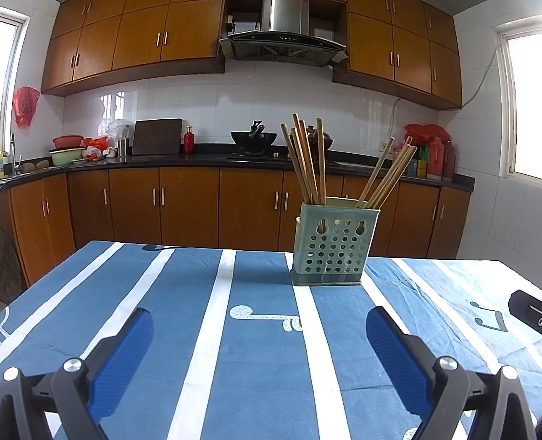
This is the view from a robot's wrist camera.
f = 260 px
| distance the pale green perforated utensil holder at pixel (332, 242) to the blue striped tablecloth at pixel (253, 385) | 26.3 cm |
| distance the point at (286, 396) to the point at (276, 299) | 18.7 cm |
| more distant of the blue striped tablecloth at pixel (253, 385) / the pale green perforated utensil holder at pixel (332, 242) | the pale green perforated utensil holder |
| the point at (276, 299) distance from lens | 39.2 cm |
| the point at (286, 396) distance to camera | 21.2 cm |
